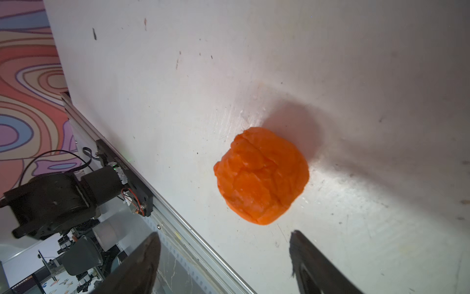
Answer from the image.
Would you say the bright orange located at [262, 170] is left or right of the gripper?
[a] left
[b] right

b

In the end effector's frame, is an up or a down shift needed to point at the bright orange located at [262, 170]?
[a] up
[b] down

a

